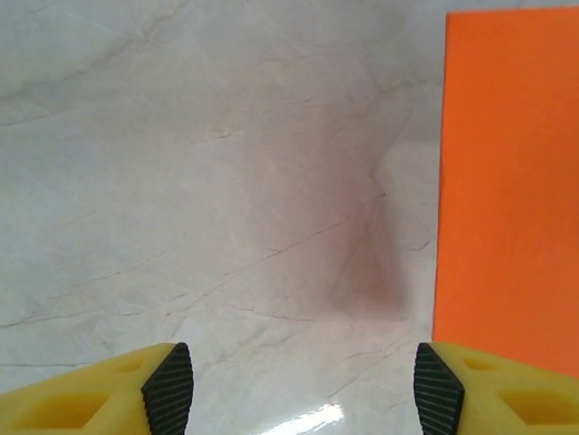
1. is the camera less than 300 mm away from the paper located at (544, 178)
yep
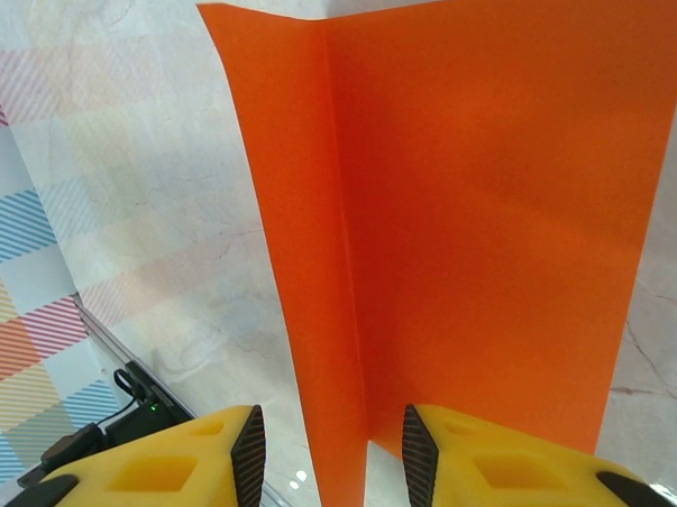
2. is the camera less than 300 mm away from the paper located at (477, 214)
yep
